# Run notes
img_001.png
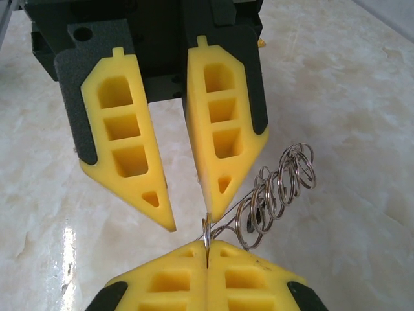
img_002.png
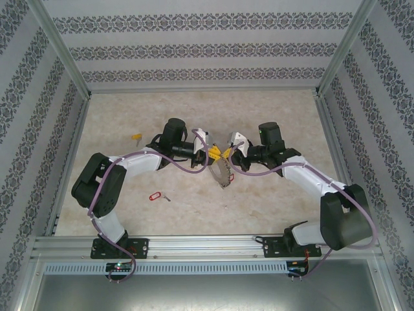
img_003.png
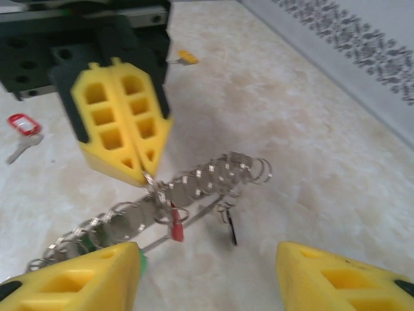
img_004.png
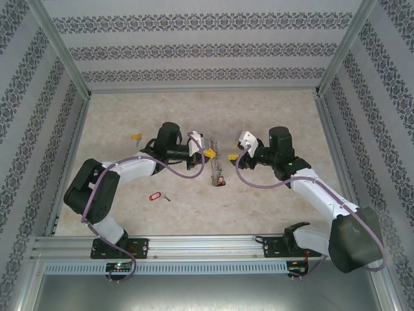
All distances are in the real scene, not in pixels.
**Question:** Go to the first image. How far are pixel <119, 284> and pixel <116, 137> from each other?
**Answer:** I get 52 mm.

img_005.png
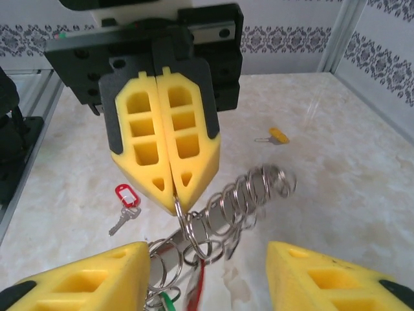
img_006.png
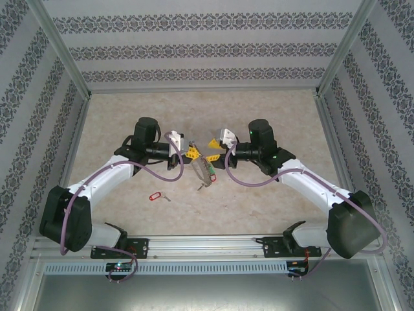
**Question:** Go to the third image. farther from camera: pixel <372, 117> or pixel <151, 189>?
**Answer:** My answer is pixel <372, 117>.

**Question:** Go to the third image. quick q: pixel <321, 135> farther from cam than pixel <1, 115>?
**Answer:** yes

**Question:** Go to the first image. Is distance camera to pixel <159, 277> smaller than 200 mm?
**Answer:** yes

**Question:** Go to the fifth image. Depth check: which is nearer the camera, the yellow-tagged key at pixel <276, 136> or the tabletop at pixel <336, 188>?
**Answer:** The tabletop is the nearer one.

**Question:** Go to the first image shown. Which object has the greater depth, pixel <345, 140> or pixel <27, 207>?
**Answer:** It would be pixel <345, 140>.

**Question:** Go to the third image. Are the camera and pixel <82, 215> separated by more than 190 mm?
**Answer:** yes

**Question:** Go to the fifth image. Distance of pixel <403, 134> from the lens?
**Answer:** Approximately 547 mm.

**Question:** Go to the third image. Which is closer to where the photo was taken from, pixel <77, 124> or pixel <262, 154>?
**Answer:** The nearer one is pixel <77, 124>.

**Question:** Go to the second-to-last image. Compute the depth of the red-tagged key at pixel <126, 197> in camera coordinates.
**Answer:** The depth is 371 mm.

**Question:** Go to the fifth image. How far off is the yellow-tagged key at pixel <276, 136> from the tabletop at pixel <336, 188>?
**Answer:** It comes to 144 mm.

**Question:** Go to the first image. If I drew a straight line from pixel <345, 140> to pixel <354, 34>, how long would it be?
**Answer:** Straight line: 271 mm.

